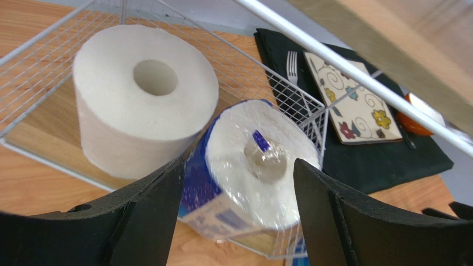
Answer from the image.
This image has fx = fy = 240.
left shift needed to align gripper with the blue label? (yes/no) no
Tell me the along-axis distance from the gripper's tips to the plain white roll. Around 5.5cm to go.
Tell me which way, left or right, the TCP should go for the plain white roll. Left, judging by the image.
